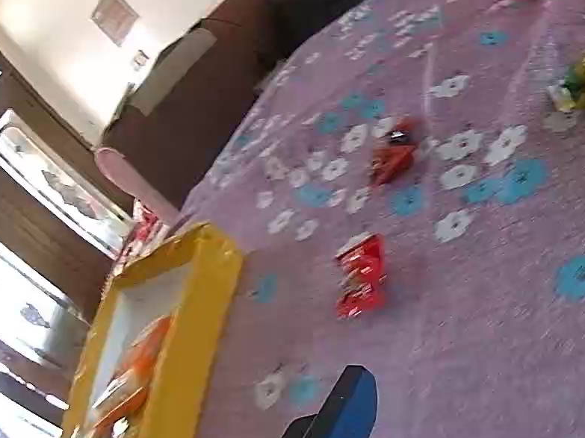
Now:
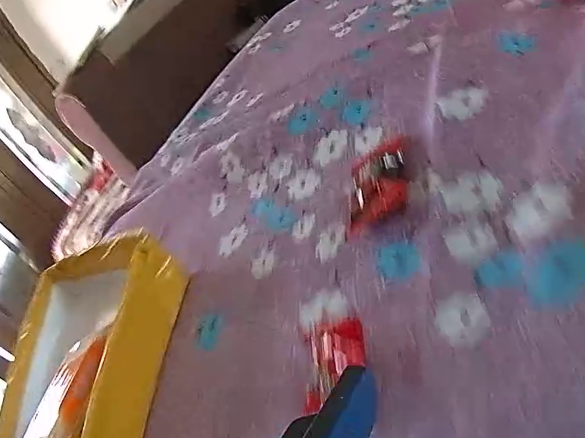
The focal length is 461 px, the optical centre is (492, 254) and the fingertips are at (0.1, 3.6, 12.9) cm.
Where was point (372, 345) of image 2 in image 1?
[390, 261]
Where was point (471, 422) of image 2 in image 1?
[461, 290]
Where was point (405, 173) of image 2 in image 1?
[411, 142]
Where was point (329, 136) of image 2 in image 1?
[352, 130]
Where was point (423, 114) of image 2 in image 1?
[422, 100]
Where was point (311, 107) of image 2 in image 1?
[336, 111]
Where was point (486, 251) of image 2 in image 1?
[470, 181]
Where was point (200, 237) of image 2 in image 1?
[252, 227]
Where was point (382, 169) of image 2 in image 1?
[392, 141]
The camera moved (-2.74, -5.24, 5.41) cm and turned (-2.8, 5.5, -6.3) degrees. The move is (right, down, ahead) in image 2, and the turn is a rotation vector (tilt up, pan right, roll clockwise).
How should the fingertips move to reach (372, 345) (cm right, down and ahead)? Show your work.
In image 1: (390, 261)
Lens distortion: small
With the camera's turn undone = (390, 261) rotated by (2.8, -5.5, 6.3) degrees = (343, 224)
Parallax in y = 224 - 345 = -121 px
Pixels from centre = 224 - 254 = -30 px
Depth = (focal length * move down - pixels from centre * move ahead) / parallax = (461 * (-5.24) - (-30) * 5.41) / (-121) = (-2415.64 - (-162.3)) / (-121) = -2253.34 / (-121) = 18.6 cm
Right of the camera: about -5.1 cm
Down from the camera: about 3.8 cm
Offset = (right, down, depth) - fingertips = (-5.1, 3.8, 18.6) - (0.1, 3.6, 12.9) = (-5.2, 0.2, 5.7) cm
If I closed now, would that point be between the fingertips? no
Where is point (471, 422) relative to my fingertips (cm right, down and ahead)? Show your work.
In image 1: (461, 290)
Lens distortion: small
With the camera's turn undone = (461, 290) rotated by (2.8, -5.5, 6.3) degrees = (414, 262)
Parallax in y = 262 - 422 = -160 px
Pixels from centre = 262 - 254 = 8 px
Depth = (focal length * move down - pixels from centre * move ahead) / parallax = (461 * (-5.24) - 8 * 5.41) / (-160) = (-2415.64 - 43.28) / (-160) = -2458.92 / (-160) = 15.4 cm
Right of the camera: about -0.8 cm
Down from the camera: about 5.9 cm
Offset = (right, down, depth) - fingertips = (-0.8, 5.9, 15.4) - (0.1, 3.6, 12.9) = (-0.9, 2.3, 2.5) cm
If I closed now, would that point be between the fingertips? no
